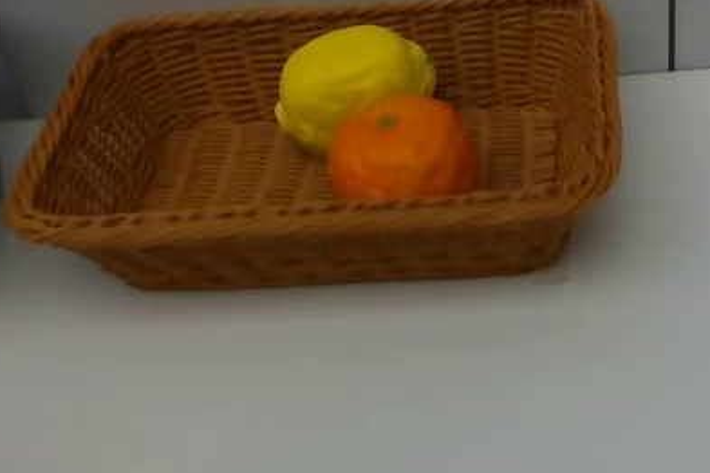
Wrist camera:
Operator: Suppose the left side of the image were blacked out. Would the part of the tan basket at (161, 172) be hidden?
A. yes
B. no
Robot: A
Operator: Suppose a half-photo thumbnail must exclude the part of the tan basket at (161, 172). Which half, right or left, should it show?
A. left
B. right
Robot: B
Operator: If the arm's fingers were set just wide enough for the tan basket at (161, 172), would they be too wide for the orange at (405, 145)?
A. no
B. yes
Robot: B
Operator: Which one is the better candidate to be covered up by placing the other over it, the tan basket at (161, 172) or the orange at (405, 145)?
A. the tan basket
B. the orange
Robot: B
